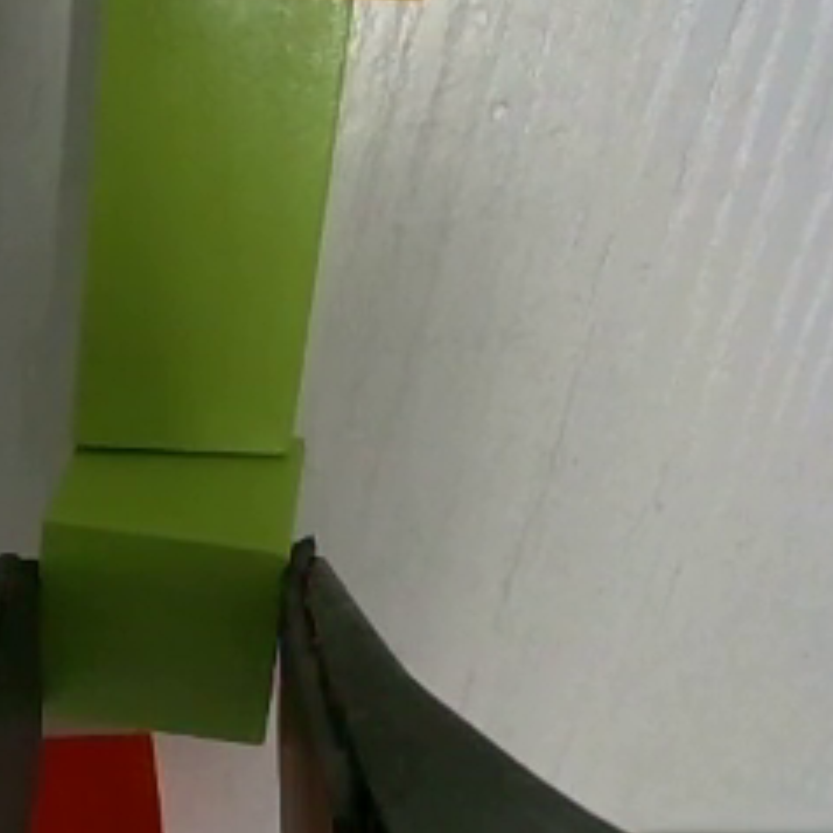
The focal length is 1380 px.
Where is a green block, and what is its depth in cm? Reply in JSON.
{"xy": [215, 78], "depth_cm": 13.1}
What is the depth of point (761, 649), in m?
0.184
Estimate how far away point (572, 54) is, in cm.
14.8
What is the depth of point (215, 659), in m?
0.140
